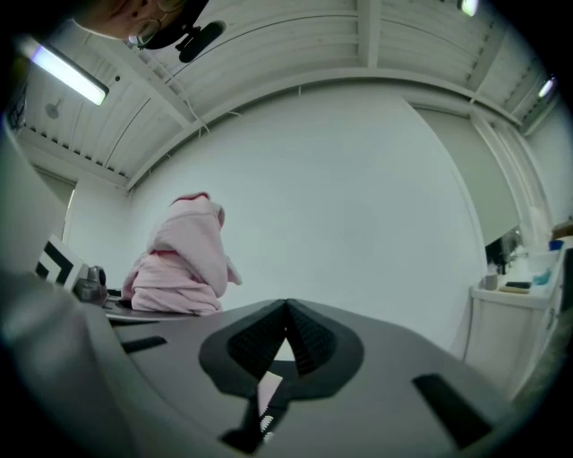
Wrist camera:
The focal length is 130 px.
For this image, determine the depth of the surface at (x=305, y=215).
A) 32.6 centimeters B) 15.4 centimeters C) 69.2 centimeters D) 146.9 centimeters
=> C
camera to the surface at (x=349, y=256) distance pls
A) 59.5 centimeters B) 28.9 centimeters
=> A
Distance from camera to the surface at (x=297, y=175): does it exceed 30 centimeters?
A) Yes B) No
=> A
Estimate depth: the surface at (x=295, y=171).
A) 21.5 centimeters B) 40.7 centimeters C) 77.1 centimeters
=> C
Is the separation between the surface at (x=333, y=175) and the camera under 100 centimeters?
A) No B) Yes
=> B
